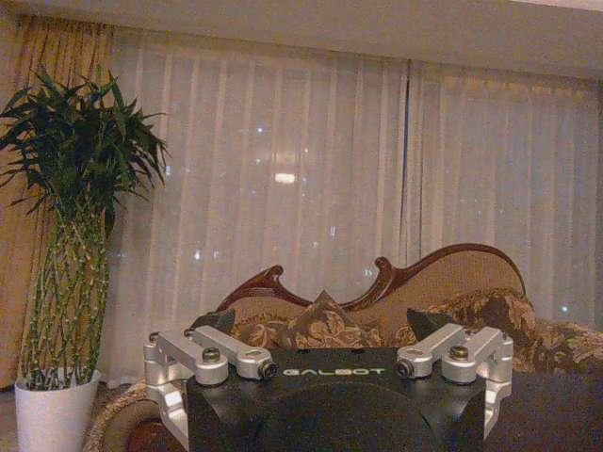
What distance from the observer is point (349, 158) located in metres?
2.613

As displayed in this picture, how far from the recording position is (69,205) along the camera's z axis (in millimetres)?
1695

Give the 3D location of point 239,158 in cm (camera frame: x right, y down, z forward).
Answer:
(-43.3, -49.8, 255.0)

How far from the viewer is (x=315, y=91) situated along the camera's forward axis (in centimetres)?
261.5

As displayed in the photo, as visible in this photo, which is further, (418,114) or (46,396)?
(418,114)

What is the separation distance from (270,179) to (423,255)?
1.204 meters

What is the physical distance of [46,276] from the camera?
168.5 centimetres

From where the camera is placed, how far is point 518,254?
107.16 inches

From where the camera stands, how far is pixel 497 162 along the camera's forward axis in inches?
108.15

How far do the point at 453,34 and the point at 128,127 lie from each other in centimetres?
187.8

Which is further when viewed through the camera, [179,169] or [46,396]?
[179,169]

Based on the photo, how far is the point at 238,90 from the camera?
2.569 m

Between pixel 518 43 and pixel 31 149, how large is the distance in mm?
2713

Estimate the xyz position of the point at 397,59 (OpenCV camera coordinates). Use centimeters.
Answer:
(68.4, -124.7, 268.6)

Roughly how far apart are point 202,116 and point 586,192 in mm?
2891

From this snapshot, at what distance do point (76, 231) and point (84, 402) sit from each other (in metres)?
0.787

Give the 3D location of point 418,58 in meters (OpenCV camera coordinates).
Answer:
(0.793, -1.181, 2.528)

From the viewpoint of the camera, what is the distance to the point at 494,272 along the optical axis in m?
1.990

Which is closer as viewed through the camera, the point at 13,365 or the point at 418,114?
the point at 13,365

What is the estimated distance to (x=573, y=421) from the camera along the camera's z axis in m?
0.520

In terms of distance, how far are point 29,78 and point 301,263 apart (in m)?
2.060

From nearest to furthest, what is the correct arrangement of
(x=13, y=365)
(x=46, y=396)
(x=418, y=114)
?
(x=46, y=396), (x=13, y=365), (x=418, y=114)

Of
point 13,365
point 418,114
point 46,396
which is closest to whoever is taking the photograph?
point 46,396
